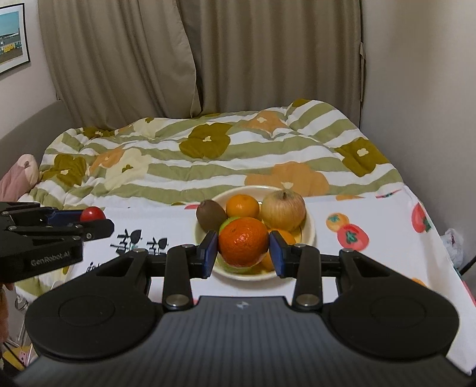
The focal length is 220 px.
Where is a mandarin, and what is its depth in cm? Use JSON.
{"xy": [243, 241], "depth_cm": 13.1}
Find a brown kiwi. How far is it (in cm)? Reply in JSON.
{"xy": [210, 214], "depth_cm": 35.8}
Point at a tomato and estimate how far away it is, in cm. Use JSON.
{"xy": [351, 237], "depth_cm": 34.8}
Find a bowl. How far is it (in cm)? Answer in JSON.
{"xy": [305, 234], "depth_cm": 34.8}
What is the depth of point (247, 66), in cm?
120.7
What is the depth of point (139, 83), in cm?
119.8
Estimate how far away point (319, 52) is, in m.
1.129
